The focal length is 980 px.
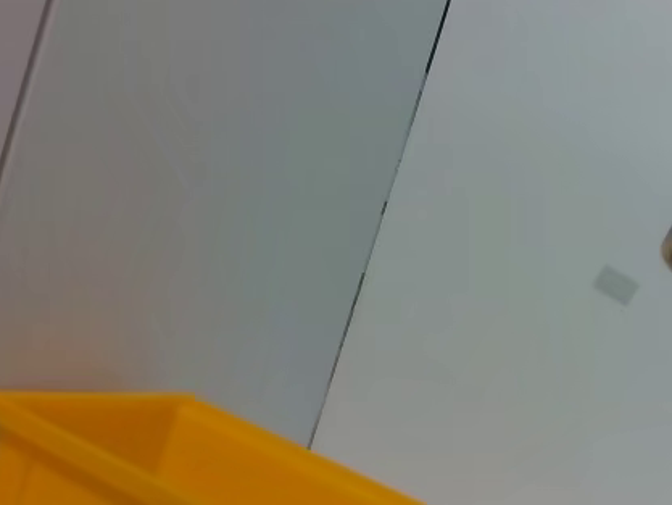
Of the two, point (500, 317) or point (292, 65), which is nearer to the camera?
point (292, 65)

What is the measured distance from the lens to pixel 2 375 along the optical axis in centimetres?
48.8

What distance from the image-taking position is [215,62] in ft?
1.82

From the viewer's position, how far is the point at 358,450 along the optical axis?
2.698 ft

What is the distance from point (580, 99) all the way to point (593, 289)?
14.9 centimetres

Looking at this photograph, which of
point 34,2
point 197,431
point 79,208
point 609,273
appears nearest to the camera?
point 34,2

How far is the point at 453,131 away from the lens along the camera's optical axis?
0.80 metres

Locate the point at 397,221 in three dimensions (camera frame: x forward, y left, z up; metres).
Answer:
(0.818, -0.051, 0.026)

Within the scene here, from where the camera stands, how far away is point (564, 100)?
0.77 m

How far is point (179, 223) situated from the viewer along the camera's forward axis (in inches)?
22.61

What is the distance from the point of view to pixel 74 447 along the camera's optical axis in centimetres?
43.8

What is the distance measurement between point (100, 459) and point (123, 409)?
0.354ft

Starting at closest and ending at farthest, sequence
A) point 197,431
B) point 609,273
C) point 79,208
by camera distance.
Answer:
1. point 79,208
2. point 197,431
3. point 609,273

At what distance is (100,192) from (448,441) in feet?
1.31

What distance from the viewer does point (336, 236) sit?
0.76 m

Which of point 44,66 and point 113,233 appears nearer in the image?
point 44,66

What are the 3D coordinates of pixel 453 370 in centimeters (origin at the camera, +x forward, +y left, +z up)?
(79.3, -9.6, -9.6)

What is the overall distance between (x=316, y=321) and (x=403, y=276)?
0.285 feet

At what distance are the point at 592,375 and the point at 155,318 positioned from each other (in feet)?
1.15

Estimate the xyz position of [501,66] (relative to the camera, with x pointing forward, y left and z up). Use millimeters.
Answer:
(788, -133, 149)

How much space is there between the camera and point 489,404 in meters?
0.78

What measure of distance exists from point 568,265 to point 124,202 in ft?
1.23

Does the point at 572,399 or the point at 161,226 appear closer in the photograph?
the point at 161,226
